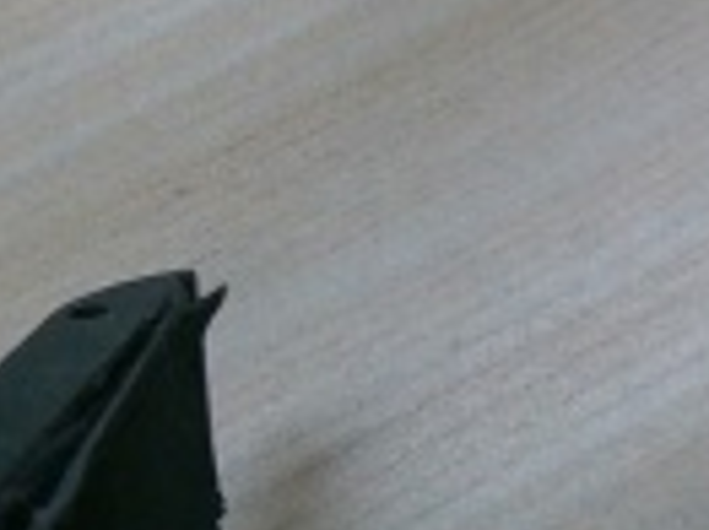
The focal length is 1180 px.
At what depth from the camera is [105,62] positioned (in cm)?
14.0

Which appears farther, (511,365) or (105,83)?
(105,83)

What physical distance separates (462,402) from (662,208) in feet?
0.097

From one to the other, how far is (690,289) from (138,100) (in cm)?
6.5

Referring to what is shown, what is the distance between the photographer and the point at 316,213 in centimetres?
12.8

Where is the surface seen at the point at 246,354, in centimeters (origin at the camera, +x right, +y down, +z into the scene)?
(-1.0, 0.9, 12.3)

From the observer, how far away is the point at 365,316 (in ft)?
0.401

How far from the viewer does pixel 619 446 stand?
11.2 centimetres

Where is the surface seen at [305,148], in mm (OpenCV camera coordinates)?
(-5, -13, 131)

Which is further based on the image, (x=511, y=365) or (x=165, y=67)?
(x=165, y=67)

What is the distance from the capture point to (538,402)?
11.5cm

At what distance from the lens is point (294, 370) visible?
121 mm

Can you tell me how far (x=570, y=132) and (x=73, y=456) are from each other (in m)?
0.072

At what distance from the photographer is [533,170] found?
0.126m

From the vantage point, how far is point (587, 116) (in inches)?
5.00

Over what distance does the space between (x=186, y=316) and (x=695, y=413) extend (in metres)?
0.052

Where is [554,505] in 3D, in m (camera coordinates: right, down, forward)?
(0.019, 0.023, 0.111)

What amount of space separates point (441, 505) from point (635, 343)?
2.5 centimetres

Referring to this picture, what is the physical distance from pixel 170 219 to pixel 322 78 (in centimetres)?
2.3

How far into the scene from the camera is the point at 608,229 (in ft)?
0.398
